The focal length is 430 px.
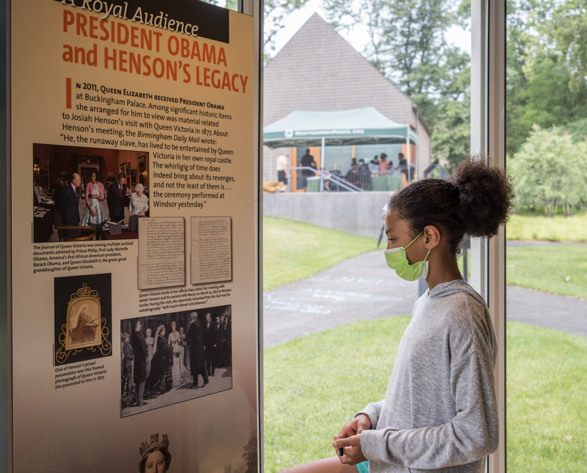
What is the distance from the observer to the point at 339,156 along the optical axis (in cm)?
305

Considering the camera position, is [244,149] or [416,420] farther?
[244,149]

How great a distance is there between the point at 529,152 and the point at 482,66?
530mm

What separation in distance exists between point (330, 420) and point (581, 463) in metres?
1.37

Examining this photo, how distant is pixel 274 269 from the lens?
121 inches

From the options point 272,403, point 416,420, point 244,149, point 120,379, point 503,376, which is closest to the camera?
point 416,420

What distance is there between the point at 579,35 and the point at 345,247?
1870mm

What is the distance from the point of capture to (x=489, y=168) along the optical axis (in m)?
1.22

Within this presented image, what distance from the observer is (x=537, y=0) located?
231cm

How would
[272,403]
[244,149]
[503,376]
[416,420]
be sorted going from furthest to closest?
[272,403]
[503,376]
[244,149]
[416,420]

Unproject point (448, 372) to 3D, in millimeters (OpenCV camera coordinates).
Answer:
(372, 326, 1042)

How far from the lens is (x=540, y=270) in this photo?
7.85ft

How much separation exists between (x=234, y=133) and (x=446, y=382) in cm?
111

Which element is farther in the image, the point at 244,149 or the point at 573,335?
the point at 573,335

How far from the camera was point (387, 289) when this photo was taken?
3.32 m

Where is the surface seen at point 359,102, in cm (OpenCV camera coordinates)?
(48, -97, 314)

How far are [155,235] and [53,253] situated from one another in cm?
30

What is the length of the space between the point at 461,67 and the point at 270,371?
230 cm

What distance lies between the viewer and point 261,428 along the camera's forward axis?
1818 mm

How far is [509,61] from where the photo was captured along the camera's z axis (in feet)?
7.36

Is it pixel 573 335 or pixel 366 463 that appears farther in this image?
pixel 573 335

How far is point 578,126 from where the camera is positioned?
7.68ft

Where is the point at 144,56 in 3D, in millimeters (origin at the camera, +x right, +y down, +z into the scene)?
(-487, -586, 1416)
